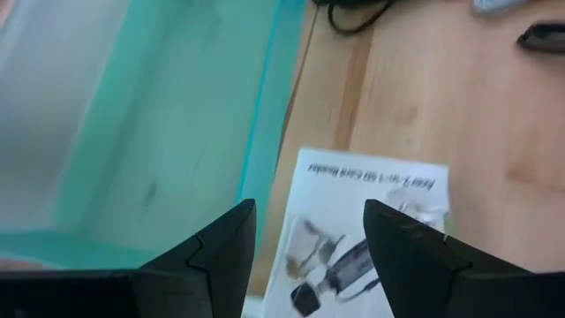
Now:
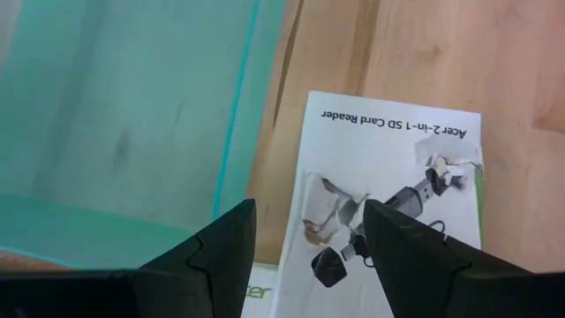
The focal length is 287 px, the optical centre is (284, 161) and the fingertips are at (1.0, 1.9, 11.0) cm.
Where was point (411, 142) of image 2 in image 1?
[384, 191]
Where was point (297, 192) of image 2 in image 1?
[283, 232]
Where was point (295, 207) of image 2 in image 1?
[281, 246]
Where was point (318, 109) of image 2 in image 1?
[306, 162]
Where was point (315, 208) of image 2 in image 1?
[298, 246]
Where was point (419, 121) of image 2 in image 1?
[392, 172]
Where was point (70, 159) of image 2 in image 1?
[109, 201]
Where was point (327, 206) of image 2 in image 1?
[308, 245]
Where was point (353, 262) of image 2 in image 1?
[327, 296]
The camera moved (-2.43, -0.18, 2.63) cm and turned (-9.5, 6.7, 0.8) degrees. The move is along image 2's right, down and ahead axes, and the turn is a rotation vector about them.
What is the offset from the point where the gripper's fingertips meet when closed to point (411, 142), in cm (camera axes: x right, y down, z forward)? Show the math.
Match in image 1: (384, 191)
Lens distortion: small
Without the rotation = (384, 191) rotated by (9.5, -6.7, -0.8) degrees = (347, 142)
Parallax in x = 347 − 411 = -64 px
Pixels from centre = 347 − 284 = 63 px
Depth = (focal length × move right − pixels from centre × move ahead) ÷ parallax = (287 × (-2.43) − 63 × 2.63) ÷ (-64) = (-697.41 − 165.69) ÷ (-64) = -863.1 ÷ (-64) = 13.5 cm
Right of the camera = (x − centre x) × depth ÷ focal length = (411 − 284) × 13.5 ÷ 287 = 6.0 cm
Down from the camera = (y − centre y) × depth ÷ focal length = (142 − 161) × 13.5 ÷ 287 = -0.9 cm
Offset = (right, down, depth) − fingertips = (6.0, -0.9, 13.5) − (1.0, 1.9, 11.0) = (5.0, -2.8, 2.5) cm
Between the fingers? no
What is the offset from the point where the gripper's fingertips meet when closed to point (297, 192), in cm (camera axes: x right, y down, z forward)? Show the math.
Match in image 1: (283, 232)
Lens distortion: small
Without the rotation = (283, 232) rotated by (9.5, -6.7, -0.8) degrees = (250, 184)
Parallax in x = 250 − 297 = -47 px
Pixels from centre = 250 − 284 = -34 px
Depth = (focal length × move right − pixels from centre × move ahead) ÷ parallax = (287 × (-2.43) − (-34) × 2.63) ÷ (-47) = (-697.41 − (-89.42)) ÷ (-47) = -607.99 ÷ (-47) = 12.9 cm
Right of the camera = (x − centre x) × depth ÷ focal length = (297 − 284) × 12.9 ÷ 287 = 0.6 cm
Down from the camera = (y − centre y) × depth ÷ focal length = (192 − 161) × 12.9 ÷ 287 = 1.4 cm
Offset = (right, down, depth) − fingertips = (0.6, 1.4, 12.9) − (1.0, 1.9, 11.0) = (-0.4, -0.5, 1.9) cm
Between the fingers? no
